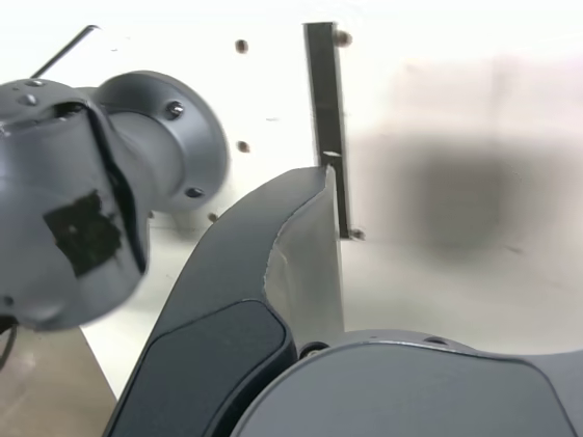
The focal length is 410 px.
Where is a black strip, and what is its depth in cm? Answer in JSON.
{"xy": [319, 33], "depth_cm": 23.7}
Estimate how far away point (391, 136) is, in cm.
25.9
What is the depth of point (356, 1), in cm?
22.4
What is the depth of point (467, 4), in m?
0.21
